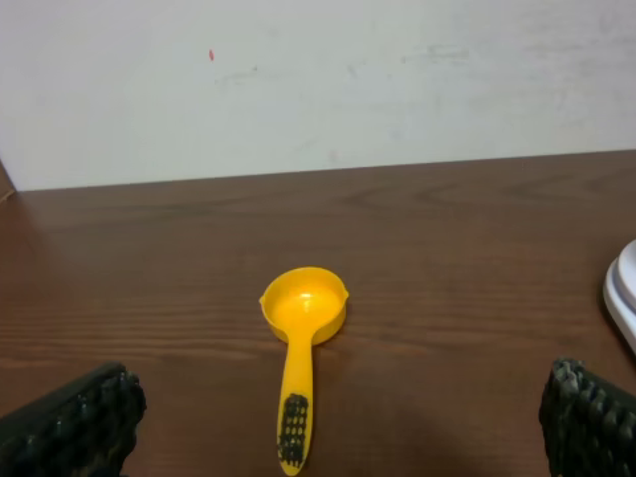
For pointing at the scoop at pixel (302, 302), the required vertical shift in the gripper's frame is down.
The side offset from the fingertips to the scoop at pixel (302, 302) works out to 0.04 m left.
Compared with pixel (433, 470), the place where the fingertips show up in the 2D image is higher.
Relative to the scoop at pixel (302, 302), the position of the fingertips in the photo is lower.
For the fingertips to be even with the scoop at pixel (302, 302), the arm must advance 0.22 m.
